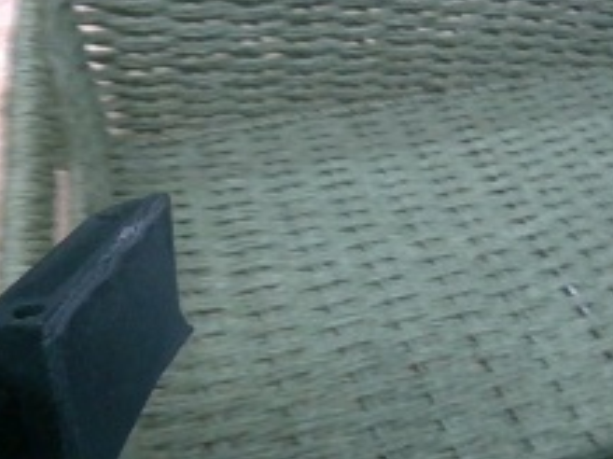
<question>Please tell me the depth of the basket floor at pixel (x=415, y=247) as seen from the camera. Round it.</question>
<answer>0.27m</answer>
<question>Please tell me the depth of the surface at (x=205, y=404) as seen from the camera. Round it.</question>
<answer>0.23m</answer>
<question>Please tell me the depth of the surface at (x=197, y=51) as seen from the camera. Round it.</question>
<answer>0.29m</answer>
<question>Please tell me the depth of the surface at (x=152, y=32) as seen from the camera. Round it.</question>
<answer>0.27m</answer>
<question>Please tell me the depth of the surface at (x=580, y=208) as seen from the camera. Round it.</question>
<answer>0.29m</answer>
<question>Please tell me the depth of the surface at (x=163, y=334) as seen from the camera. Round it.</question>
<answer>0.10m</answer>
